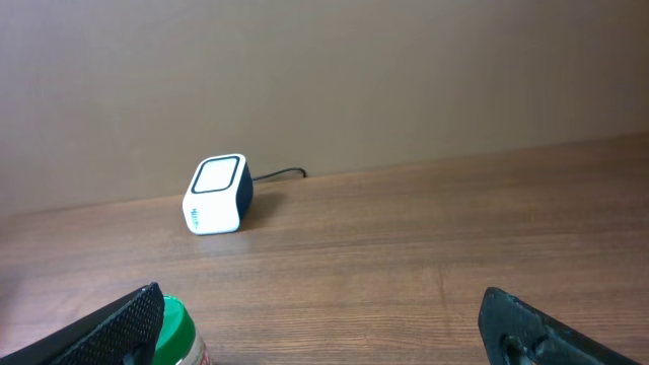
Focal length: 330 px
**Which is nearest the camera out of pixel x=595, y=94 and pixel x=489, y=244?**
Between pixel x=595, y=94 and pixel x=489, y=244, the lens is nearest to pixel x=489, y=244.

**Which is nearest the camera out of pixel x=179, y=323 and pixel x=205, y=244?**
Between pixel x=179, y=323 and pixel x=205, y=244, the lens is nearest to pixel x=179, y=323.

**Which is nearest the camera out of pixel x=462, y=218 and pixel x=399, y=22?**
Between pixel x=462, y=218 and pixel x=399, y=22, the lens is nearest to pixel x=462, y=218.

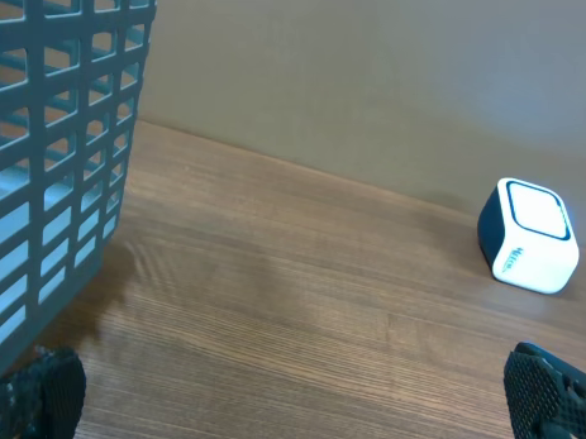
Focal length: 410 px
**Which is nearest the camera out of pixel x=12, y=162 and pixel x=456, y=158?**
Between pixel x=12, y=162 and pixel x=456, y=158, the lens is nearest to pixel x=12, y=162.

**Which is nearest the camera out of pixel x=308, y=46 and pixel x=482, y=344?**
Between pixel x=308, y=46 and pixel x=482, y=344, the lens is nearest to pixel x=482, y=344.

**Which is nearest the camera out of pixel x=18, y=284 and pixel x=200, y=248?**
Between pixel x=18, y=284 and pixel x=200, y=248, the lens is nearest to pixel x=18, y=284.

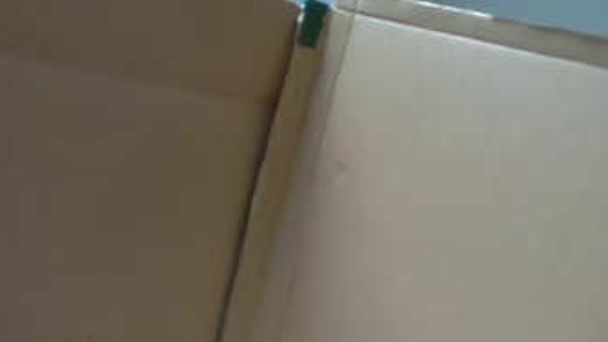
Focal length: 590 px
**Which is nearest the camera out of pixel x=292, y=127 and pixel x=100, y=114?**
Between pixel x=292, y=127 and pixel x=100, y=114, the lens is nearest to pixel x=100, y=114.

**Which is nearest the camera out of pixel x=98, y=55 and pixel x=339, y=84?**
Between pixel x=98, y=55 and pixel x=339, y=84, the lens is nearest to pixel x=98, y=55.

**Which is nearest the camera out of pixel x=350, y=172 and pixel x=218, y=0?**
Between pixel x=350, y=172 and pixel x=218, y=0, the lens is nearest to pixel x=218, y=0.

